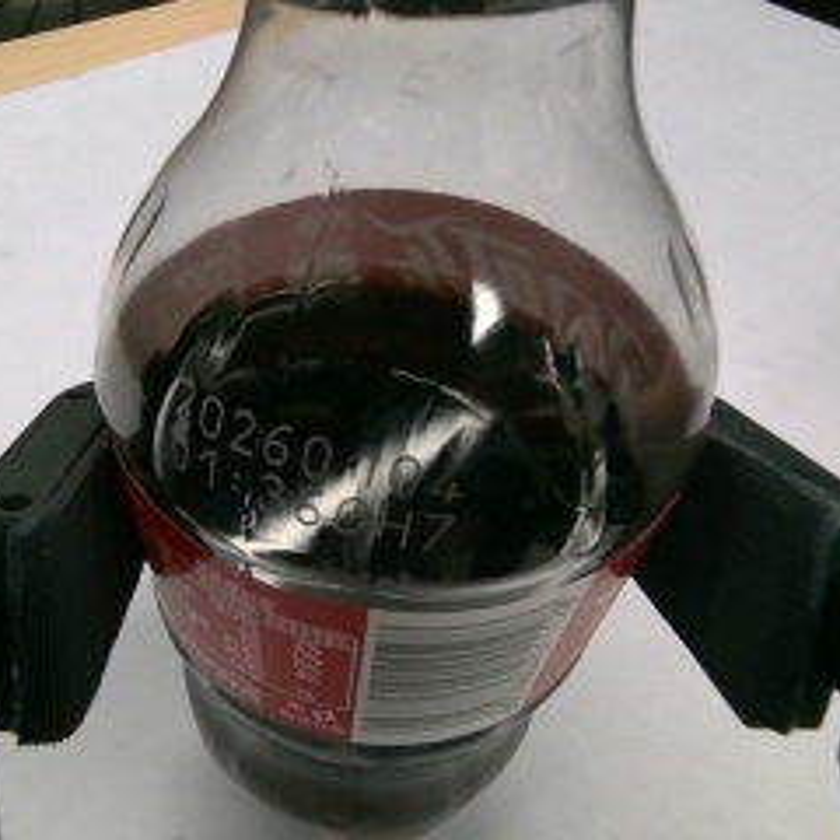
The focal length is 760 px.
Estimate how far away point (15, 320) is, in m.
0.246
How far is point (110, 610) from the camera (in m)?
0.091
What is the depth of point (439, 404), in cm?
6.8
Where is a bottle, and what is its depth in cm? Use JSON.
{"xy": [411, 358], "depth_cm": 6.8}
